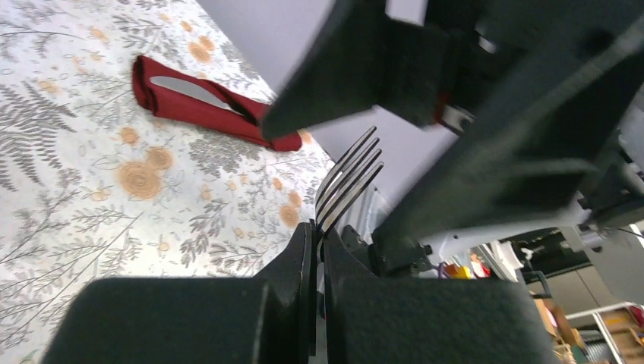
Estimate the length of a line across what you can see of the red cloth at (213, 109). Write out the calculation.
True span ~ 27.4 cm
Opposite edges: (133, 79), (301, 142)
Apparent span = sqrt((301 - 133)**2 + (142 - 79)**2) = 179 px
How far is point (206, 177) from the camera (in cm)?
41.6
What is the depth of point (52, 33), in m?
0.35
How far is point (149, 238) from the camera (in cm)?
32.2
